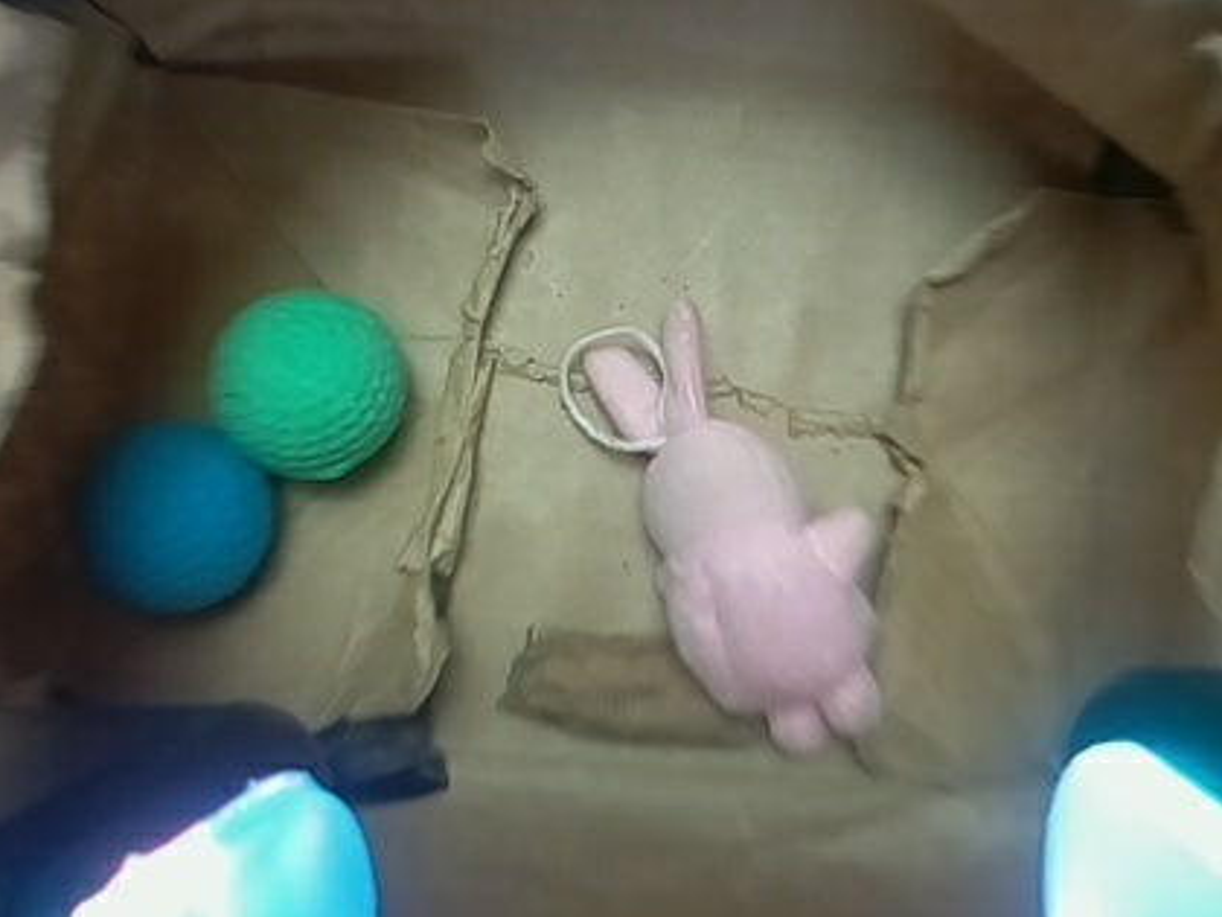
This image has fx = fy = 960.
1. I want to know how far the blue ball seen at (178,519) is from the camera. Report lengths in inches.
7.6
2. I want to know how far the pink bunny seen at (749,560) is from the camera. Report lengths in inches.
8.0
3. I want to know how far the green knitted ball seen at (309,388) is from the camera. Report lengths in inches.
7.5
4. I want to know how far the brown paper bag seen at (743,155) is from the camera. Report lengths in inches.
9.4
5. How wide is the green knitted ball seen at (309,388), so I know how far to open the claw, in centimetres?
4.0
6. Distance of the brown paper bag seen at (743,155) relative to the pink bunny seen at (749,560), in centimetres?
10.2
